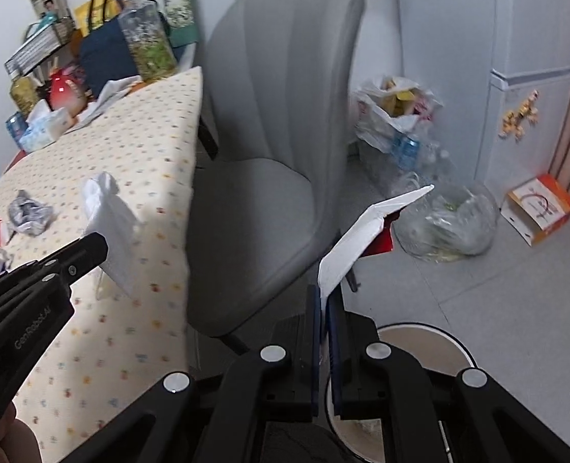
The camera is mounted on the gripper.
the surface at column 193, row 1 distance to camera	31 inches
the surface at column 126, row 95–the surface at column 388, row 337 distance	29 inches
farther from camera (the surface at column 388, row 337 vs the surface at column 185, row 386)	the surface at column 388, row 337
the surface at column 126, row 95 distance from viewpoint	24 inches
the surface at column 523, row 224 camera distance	35 inches
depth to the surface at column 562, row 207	32 inches
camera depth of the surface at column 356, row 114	46 inches
